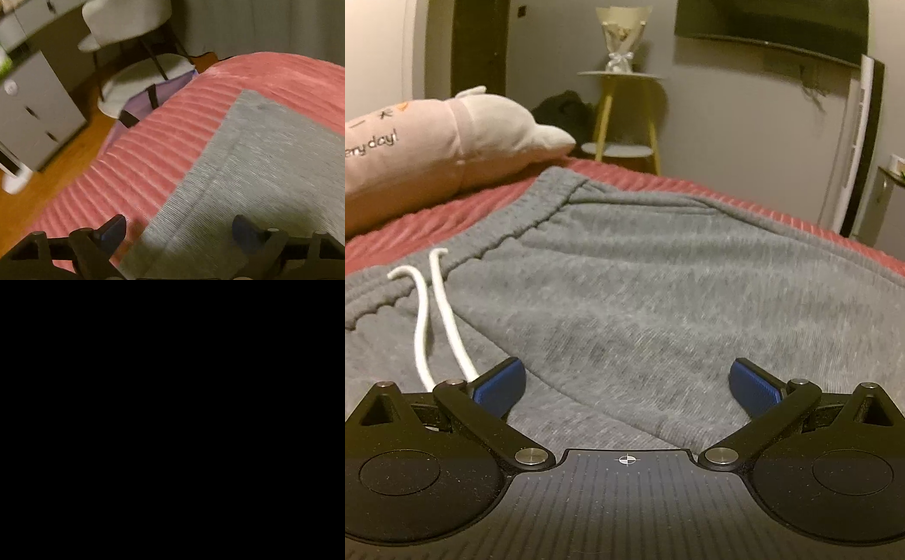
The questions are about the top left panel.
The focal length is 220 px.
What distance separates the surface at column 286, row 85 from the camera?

about 23.4 cm

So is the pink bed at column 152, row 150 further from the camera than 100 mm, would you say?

yes

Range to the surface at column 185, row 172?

about 19.1 cm

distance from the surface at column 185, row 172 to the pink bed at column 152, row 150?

about 4.9 cm

